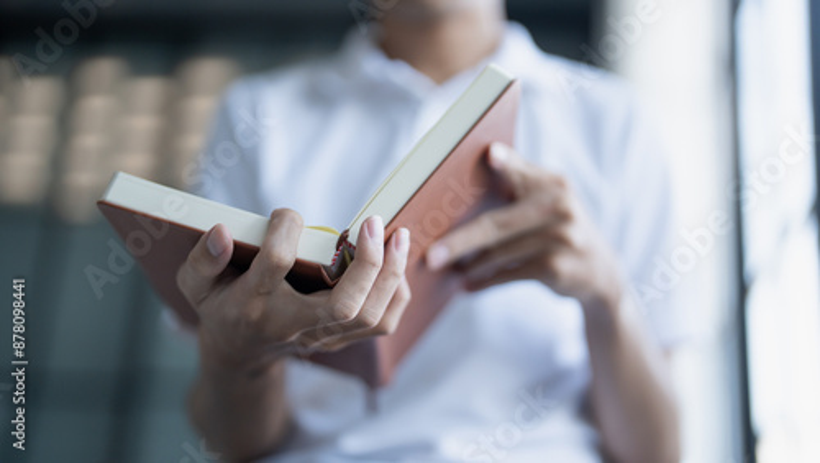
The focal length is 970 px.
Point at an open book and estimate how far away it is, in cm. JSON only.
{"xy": [327, 252], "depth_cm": 56.3}
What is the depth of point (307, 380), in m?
0.84
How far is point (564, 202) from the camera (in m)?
0.69
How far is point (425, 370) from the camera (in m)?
0.82
